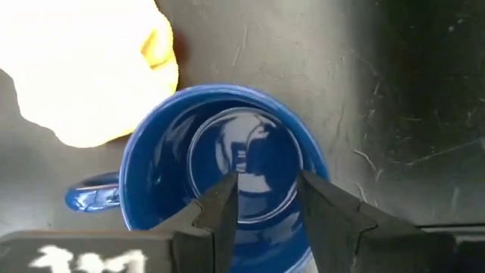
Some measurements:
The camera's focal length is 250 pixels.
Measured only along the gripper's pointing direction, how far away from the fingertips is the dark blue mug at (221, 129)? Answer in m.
Around 0.073 m
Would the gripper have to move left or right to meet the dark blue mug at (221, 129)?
Left
